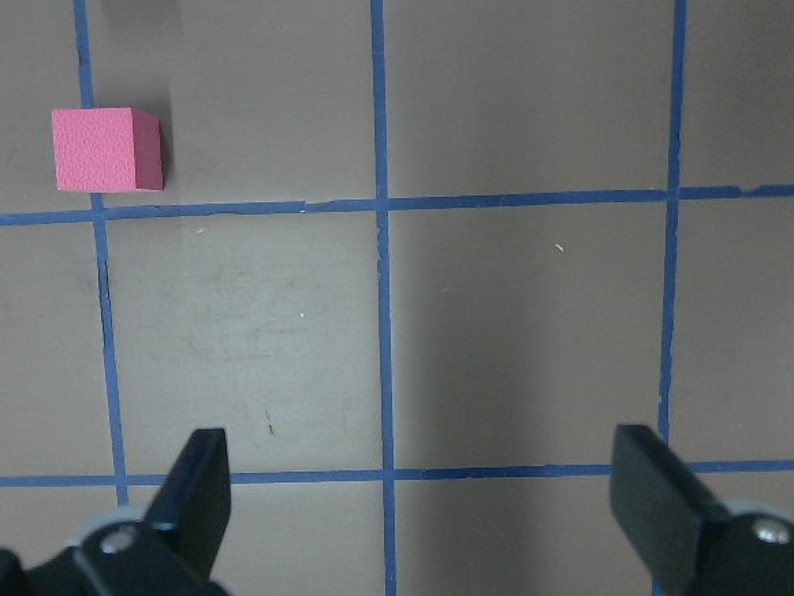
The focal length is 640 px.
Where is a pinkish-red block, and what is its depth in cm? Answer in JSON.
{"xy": [108, 151], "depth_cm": 47.0}
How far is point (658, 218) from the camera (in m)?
0.53
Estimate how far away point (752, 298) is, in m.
0.54
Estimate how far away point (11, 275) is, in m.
0.55
